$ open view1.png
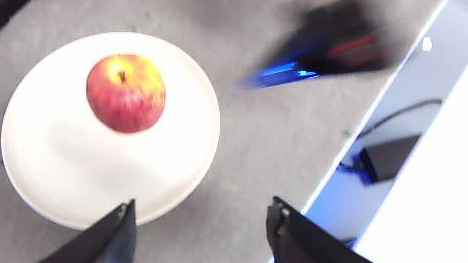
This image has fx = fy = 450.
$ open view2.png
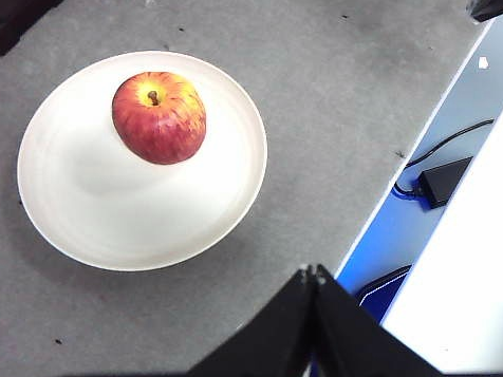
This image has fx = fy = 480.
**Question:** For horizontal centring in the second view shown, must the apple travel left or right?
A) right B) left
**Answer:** A) right

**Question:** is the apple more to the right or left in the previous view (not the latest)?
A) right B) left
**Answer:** B) left

